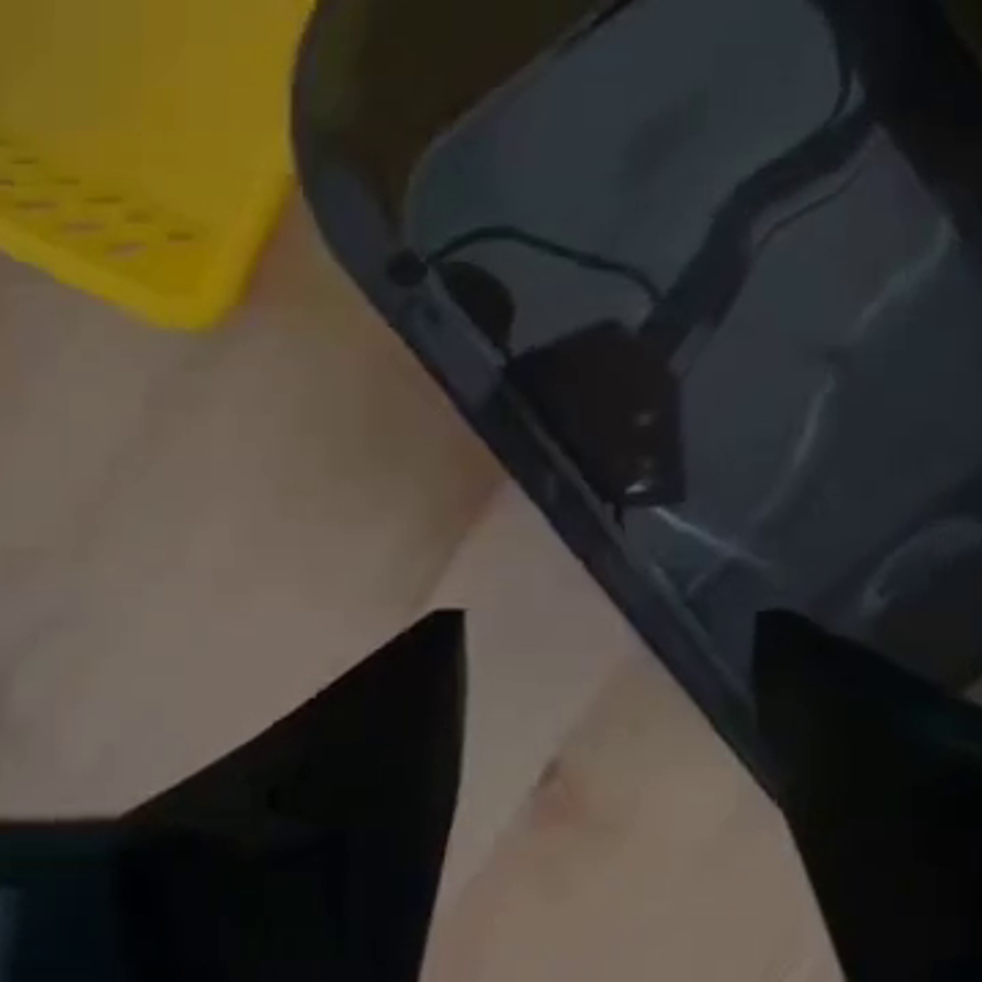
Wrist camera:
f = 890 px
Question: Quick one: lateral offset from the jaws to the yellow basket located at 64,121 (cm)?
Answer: 10.7 to the left

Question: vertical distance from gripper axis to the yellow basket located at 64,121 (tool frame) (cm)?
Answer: 6.7 up

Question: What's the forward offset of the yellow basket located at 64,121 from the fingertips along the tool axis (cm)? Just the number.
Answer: 9.5

